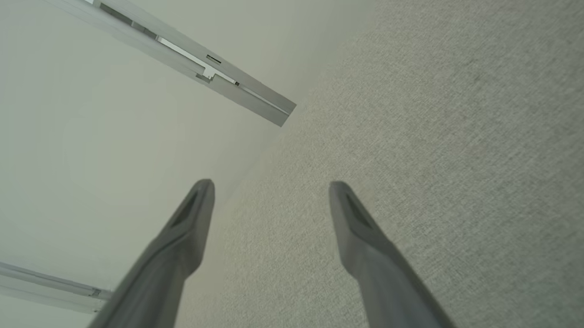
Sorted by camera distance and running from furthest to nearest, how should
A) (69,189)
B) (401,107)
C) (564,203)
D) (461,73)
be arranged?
(69,189), (401,107), (461,73), (564,203)

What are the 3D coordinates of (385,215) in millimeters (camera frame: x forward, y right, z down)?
(210, 65, 36)

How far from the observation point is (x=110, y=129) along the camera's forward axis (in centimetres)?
72.0

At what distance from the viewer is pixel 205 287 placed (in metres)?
0.416

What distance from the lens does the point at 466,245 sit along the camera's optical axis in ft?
0.533

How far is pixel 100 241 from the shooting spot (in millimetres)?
928

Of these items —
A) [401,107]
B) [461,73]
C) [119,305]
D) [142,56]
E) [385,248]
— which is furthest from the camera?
[142,56]

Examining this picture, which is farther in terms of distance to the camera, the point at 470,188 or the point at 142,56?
the point at 142,56

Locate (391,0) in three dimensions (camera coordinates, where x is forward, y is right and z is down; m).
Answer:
(0.342, 0.113, -0.187)

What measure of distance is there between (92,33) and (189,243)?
28.72 inches

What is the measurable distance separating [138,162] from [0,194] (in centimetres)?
45.4

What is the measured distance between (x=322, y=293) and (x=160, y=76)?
2.093ft

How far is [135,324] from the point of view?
0.056m

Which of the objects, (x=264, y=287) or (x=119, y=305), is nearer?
(x=119, y=305)

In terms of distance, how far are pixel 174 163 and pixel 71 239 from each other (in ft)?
1.628

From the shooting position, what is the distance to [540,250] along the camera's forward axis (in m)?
0.138

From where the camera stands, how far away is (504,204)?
157 mm

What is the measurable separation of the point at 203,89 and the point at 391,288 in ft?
2.326

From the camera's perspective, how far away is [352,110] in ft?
0.973

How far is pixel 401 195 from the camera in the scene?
0.207 metres

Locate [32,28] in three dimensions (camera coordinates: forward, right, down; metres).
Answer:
(0.566, -0.569, -0.300)

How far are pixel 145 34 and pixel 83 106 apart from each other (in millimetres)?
251

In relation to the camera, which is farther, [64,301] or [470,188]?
[64,301]
